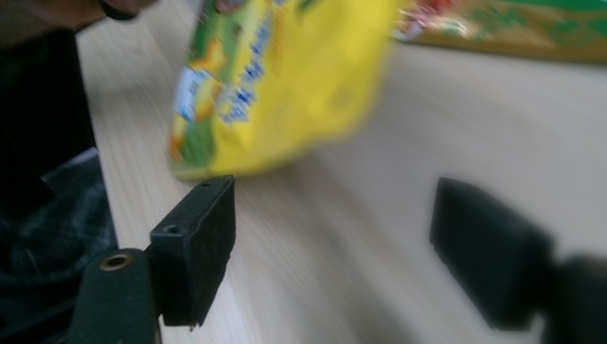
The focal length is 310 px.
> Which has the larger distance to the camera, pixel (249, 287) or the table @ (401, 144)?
the table @ (401, 144)
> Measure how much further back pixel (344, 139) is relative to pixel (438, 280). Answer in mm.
64 mm
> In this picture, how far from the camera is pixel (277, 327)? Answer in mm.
155 mm
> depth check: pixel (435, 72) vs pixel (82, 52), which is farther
pixel (82, 52)
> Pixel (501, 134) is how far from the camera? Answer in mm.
186 mm
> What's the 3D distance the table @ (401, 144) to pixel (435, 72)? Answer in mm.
72 mm
